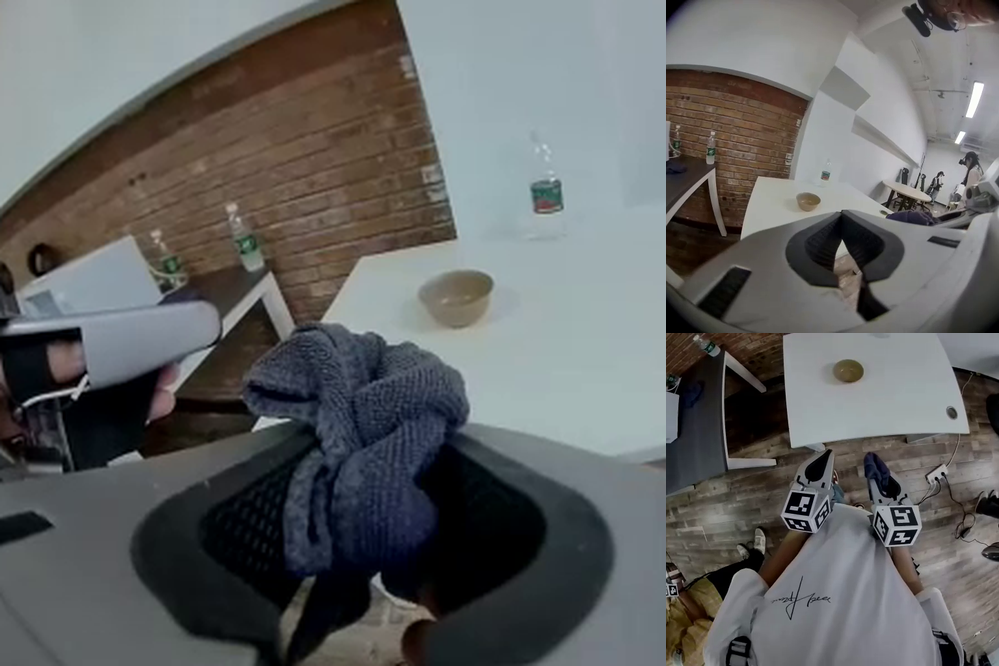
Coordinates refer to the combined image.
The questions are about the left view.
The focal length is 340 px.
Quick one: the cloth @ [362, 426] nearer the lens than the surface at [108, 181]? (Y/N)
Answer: Y
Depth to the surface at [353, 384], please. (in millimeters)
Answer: 99 mm
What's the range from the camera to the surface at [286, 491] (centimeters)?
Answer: 9.1 cm
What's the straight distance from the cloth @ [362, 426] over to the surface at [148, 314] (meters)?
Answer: 0.119 m
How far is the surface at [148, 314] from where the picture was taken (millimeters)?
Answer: 156 mm
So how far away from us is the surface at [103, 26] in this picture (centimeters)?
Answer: 64.9 cm
